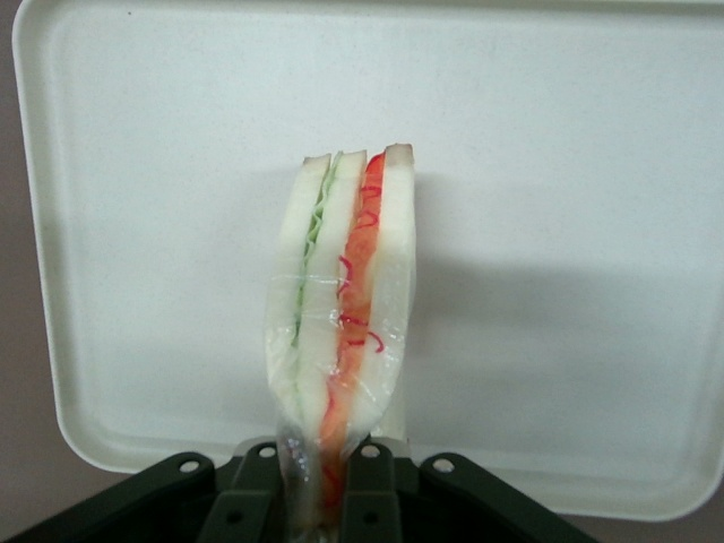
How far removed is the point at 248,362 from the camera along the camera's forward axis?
254 mm

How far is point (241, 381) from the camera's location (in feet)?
0.843

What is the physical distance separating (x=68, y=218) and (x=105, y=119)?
59mm

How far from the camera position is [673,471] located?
249mm

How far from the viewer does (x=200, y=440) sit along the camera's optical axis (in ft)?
0.878

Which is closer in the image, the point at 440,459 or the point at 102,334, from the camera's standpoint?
the point at 440,459

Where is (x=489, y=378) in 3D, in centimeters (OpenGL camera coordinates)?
(6.9, -5.6, -24.5)

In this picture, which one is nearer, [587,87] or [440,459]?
[440,459]

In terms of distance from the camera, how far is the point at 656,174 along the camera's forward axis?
21.6 cm

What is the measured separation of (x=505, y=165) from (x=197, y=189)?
0.527ft

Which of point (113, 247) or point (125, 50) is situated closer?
point (125, 50)

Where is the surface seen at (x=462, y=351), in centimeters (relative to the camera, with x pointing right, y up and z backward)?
(5.4, -4.1, -24.3)

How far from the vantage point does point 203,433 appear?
26.7 cm

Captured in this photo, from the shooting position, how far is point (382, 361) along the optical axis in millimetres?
135

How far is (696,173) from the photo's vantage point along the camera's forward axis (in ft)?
0.703

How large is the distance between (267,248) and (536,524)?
185 millimetres

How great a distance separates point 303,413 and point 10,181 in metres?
0.230
